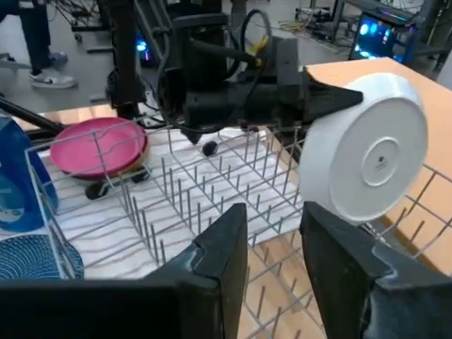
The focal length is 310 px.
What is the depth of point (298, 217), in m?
0.63
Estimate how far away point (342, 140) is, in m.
0.36
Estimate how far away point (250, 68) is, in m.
0.36
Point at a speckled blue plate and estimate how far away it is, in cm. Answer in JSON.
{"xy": [18, 258], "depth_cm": 49.6}
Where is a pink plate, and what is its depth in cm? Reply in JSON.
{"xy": [119, 133], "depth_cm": 70.3}
